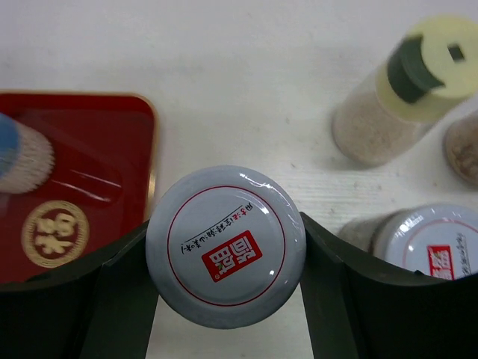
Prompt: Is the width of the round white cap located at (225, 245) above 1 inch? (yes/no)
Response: yes

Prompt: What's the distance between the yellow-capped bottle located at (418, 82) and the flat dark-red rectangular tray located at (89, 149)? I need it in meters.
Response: Best guess: 0.250 meters.

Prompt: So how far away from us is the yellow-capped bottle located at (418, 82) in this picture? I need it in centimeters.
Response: Estimated at 14.5 centimeters.

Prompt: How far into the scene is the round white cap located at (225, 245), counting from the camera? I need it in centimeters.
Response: Maybe 10.6 centimeters.

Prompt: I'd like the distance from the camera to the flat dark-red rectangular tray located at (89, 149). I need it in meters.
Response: About 0.258 meters from the camera.

